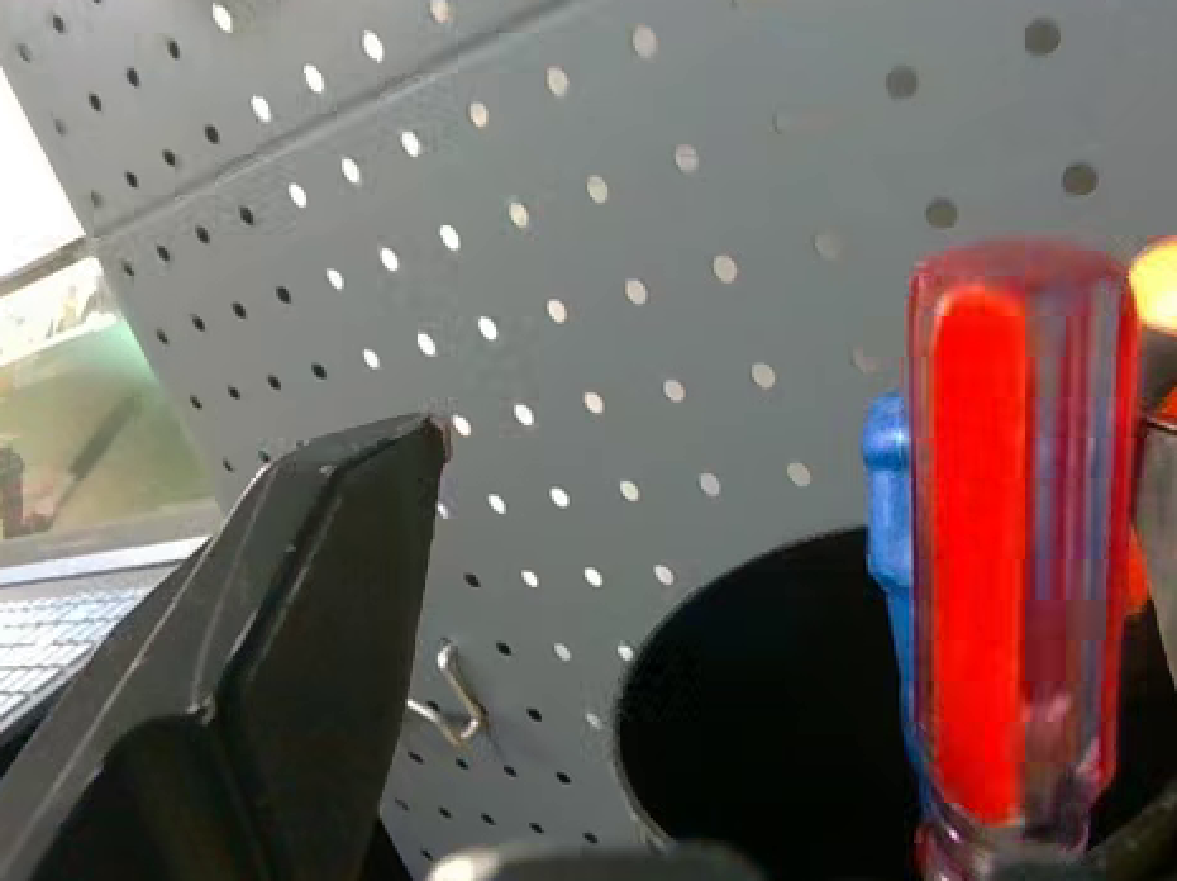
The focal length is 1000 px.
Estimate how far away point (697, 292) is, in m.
0.231
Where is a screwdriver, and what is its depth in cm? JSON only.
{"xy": [1023, 332], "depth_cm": 9.2}
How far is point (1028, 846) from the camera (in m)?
0.111
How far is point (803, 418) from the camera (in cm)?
22.9
